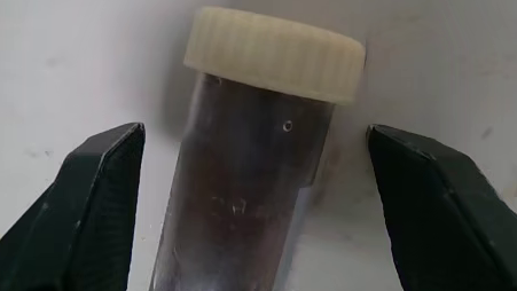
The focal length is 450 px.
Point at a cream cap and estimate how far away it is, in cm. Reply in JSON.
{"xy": [273, 54], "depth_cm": 8.2}
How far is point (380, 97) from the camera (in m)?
0.10
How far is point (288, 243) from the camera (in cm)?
10.4
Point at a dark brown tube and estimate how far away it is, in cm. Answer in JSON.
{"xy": [242, 209], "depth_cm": 8.9}
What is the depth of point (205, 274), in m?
0.09
